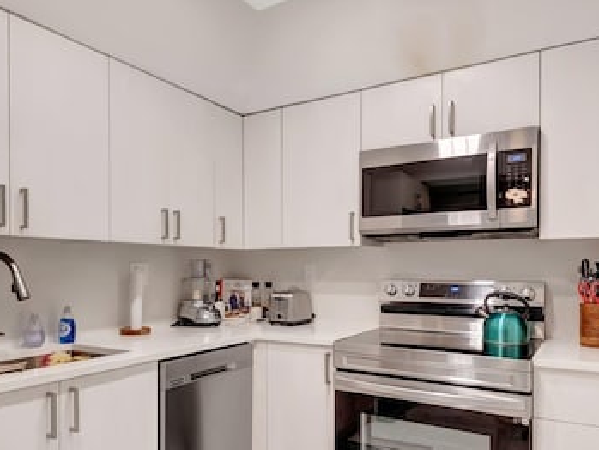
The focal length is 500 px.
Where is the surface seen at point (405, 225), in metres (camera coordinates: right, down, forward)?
(0.48, 0.01, 2.37)

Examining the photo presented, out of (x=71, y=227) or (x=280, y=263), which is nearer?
(x=71, y=227)

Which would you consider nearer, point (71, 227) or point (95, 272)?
point (71, 227)

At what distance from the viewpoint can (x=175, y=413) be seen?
191cm

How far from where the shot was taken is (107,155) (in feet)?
6.72

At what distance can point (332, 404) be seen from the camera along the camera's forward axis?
217 centimetres

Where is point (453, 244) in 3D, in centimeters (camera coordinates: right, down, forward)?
(77, 11, 261)

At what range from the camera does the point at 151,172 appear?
228 cm

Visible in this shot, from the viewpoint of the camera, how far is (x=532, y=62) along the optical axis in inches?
86.9

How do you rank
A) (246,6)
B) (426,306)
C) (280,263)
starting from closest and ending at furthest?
1. (246,6)
2. (426,306)
3. (280,263)

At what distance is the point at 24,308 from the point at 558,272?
239cm

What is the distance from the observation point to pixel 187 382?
6.47 ft

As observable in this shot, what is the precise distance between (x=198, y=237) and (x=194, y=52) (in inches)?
35.3

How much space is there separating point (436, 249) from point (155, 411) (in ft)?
5.28

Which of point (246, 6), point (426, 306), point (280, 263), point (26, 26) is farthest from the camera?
point (280, 263)

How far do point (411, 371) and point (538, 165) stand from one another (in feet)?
3.27

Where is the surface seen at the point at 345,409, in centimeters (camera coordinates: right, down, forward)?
(19, 79, 211)

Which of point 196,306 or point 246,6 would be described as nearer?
point 246,6

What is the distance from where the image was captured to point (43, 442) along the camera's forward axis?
4.74ft

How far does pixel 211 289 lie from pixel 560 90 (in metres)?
1.98

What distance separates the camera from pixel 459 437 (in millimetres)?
1901

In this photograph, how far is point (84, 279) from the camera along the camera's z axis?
7.50 ft

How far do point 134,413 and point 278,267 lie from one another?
57.9 inches
